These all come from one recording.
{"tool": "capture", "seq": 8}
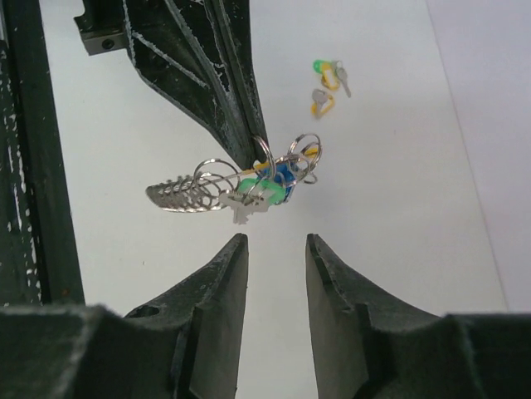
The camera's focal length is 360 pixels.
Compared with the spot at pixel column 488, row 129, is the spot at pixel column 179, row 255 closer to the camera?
yes
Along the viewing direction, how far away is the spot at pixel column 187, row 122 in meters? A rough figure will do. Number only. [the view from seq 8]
0.50
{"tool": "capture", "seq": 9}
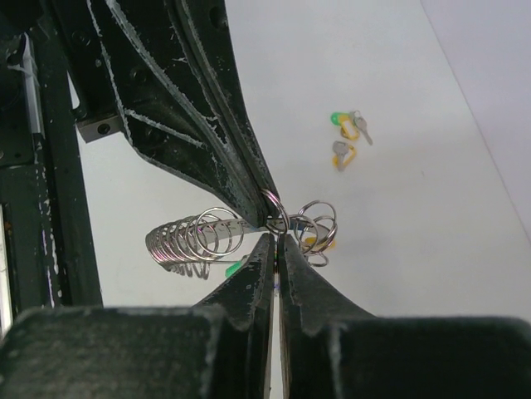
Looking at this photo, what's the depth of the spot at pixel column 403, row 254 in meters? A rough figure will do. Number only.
0.55
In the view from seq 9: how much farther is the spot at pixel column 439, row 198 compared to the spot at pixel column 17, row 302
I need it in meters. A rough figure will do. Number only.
0.20
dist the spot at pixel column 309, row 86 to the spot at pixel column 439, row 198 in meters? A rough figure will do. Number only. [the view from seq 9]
0.30
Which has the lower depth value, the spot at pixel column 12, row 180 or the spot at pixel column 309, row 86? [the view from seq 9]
spot at pixel column 12, row 180
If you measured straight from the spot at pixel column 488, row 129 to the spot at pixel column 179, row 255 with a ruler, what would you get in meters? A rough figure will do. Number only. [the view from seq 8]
0.60
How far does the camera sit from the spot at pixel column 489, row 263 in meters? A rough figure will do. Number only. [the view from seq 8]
0.67
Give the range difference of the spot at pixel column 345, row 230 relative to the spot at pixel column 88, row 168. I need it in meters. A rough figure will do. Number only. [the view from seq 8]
0.12
